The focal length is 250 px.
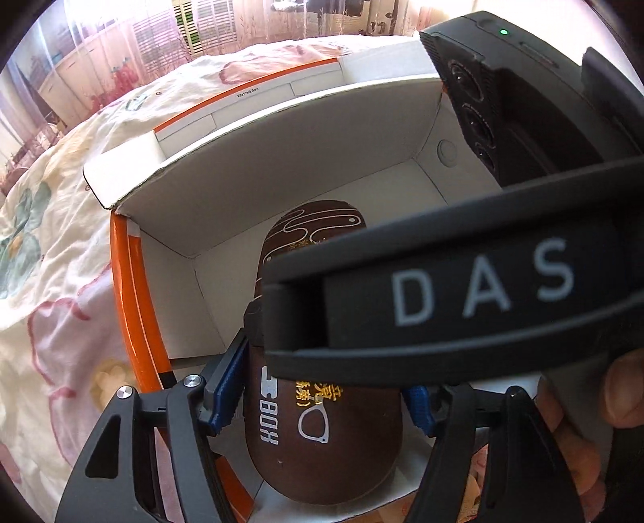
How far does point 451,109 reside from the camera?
145 mm

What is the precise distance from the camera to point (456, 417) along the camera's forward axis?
0.055 metres

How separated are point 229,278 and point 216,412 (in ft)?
0.458

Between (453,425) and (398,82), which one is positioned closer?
(453,425)

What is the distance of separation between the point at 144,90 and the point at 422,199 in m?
0.593

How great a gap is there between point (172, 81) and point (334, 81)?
37.1 centimetres

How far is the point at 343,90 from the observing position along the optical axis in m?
0.108

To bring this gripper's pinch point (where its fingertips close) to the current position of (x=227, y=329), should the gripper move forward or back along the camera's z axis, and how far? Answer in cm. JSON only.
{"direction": "forward", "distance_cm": 5.1}

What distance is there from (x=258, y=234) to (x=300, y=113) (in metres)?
0.113

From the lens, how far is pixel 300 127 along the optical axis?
12.4cm

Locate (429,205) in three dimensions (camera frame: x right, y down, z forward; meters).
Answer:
(0.100, -0.053, 0.201)

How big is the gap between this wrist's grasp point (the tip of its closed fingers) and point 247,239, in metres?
0.109

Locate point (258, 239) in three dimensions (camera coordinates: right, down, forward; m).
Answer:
(-0.050, -0.021, 0.202)

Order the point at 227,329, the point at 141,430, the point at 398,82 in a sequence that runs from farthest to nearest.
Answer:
the point at 227,329, the point at 398,82, the point at 141,430

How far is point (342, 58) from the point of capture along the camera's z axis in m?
0.212

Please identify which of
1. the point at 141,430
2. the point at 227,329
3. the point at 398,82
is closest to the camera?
the point at 141,430

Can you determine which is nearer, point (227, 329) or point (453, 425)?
point (453, 425)

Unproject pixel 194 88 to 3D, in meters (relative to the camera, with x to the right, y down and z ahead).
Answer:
(-0.234, -0.334, 0.336)

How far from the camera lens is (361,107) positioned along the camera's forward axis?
127mm

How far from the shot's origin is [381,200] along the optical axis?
0.204 meters

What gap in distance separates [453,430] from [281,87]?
32.8cm

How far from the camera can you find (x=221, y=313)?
18.6 centimetres

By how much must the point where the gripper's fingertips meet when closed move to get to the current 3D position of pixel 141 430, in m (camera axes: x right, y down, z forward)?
(-0.057, 0.019, -0.080)

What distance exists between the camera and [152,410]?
58 mm

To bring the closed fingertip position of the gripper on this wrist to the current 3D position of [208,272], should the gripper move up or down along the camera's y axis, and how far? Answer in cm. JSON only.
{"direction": "up", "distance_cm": 2.8}

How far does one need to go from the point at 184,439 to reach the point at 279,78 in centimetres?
32.2
